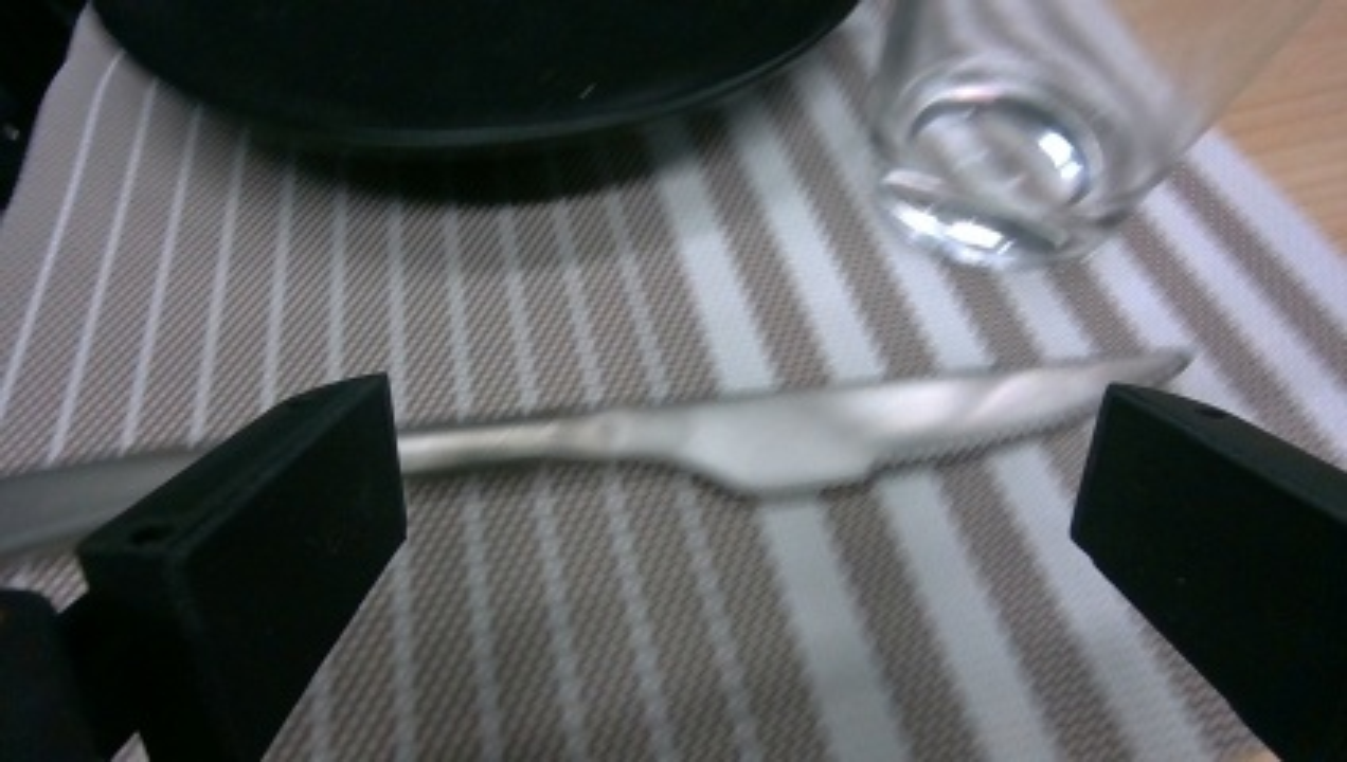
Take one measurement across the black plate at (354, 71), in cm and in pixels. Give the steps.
Physical span ≈ 14.0 cm
Edges: (160, 74), (764, 74)
Span in pixels = 764 - 160 = 604 px
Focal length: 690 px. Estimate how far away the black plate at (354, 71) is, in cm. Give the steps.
Depth = focal length * physical span / span in pixels = 690 * 14.0 / 604 = 16.0 cm
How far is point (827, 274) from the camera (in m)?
0.153
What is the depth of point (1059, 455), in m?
0.131
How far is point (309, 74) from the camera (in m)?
0.166
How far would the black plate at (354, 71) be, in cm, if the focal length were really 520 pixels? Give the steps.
Depth = focal length * physical span / span in pixels = 520 * 14.0 / 604 = 12.1 cm
